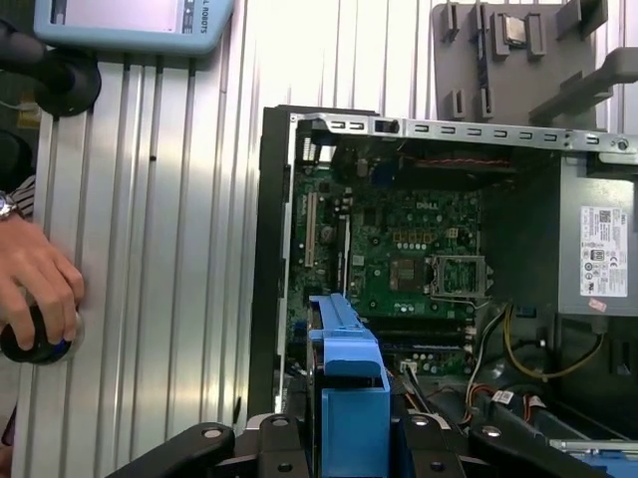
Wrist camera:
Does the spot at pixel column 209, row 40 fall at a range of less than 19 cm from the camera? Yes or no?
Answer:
no
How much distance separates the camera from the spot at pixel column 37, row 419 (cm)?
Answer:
Estimated at 45.6 cm.
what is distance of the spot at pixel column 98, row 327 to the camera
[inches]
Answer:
The depth is 18.4 in.
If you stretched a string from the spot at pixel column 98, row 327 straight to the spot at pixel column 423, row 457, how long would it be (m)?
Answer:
Approximately 0.473 m.
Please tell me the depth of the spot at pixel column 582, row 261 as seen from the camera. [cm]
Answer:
I'd say 33.7 cm.
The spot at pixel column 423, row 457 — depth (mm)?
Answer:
Approximately 95 mm.
